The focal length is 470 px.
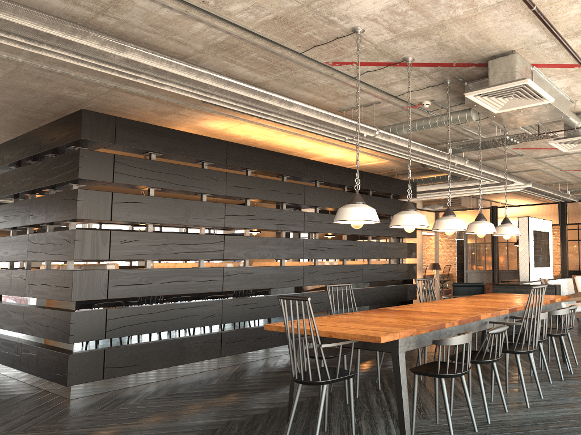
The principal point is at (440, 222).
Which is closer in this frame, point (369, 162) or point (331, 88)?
point (331, 88)

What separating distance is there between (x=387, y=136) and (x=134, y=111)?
3.12 m

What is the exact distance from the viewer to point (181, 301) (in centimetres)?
528

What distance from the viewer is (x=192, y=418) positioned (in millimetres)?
3827

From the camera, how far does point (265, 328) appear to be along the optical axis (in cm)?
355

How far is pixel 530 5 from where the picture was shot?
109 inches

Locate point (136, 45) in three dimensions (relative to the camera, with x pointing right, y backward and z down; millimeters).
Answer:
(-2138, -3316, -1243)

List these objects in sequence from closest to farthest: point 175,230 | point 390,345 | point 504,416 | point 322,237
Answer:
point 390,345
point 504,416
point 322,237
point 175,230

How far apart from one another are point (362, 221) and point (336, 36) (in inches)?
61.6

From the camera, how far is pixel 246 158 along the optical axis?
5.99 meters

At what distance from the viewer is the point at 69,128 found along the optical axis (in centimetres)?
467

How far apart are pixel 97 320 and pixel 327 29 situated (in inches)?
139

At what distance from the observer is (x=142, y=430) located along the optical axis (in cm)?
357

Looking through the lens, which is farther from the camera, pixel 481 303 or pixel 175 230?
pixel 175 230

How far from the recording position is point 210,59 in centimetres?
429

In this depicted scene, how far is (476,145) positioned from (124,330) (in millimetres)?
4713

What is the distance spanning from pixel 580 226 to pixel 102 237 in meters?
11.0

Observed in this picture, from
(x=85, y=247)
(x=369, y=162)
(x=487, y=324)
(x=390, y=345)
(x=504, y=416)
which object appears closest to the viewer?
(x=390, y=345)

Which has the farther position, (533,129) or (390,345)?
(533,129)

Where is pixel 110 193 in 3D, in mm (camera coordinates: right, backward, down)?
(-3277, -4697, -282)

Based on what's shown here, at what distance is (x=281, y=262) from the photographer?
6.53 metres

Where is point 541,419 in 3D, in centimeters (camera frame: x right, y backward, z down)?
(80, -372, 156)

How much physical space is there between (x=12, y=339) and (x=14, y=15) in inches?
165
